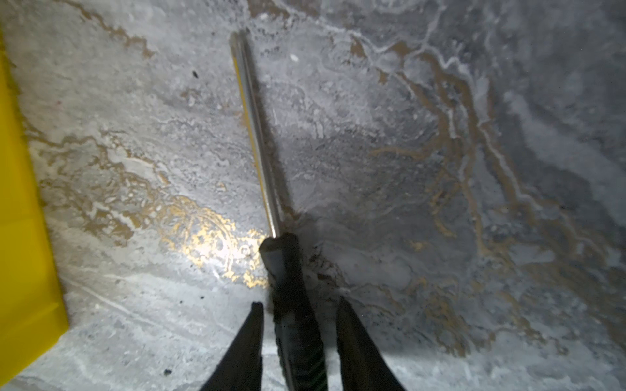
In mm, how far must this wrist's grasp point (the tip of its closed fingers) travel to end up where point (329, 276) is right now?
19

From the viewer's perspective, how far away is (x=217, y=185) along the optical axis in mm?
94

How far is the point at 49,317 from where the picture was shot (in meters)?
0.10

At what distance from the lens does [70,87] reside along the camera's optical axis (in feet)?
0.30

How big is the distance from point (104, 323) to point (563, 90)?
21.6 centimetres

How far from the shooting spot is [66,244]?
106 mm

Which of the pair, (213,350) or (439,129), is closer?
(439,129)

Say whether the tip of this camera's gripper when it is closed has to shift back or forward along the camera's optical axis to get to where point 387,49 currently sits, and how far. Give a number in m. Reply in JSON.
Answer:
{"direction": "back", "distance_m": 0.017}

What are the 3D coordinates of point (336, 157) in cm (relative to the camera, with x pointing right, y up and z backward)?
(1.2, 1.3, -8.7)

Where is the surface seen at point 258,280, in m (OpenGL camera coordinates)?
(-0.021, -0.037, -0.100)

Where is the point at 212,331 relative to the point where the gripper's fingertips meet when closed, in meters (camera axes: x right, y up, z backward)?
(-0.046, -0.012, -0.011)

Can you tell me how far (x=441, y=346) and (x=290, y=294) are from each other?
71mm

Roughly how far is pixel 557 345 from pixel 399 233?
0.08m

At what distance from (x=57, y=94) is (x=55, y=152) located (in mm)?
24

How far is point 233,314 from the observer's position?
0.10 meters

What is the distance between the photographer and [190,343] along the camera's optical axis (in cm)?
10.8

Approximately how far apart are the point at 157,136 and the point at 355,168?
83 mm

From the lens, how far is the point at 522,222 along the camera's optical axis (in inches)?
3.32

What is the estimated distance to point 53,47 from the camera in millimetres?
90

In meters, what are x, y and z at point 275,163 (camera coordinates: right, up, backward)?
(-0.013, 0.011, -0.090)

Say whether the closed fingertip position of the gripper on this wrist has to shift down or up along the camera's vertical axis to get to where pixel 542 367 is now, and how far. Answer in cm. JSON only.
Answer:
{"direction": "down", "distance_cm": 1.9}

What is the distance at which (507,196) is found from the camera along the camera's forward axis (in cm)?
8.3

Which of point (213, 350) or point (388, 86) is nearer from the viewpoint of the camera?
point (388, 86)

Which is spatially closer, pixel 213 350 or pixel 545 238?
pixel 545 238
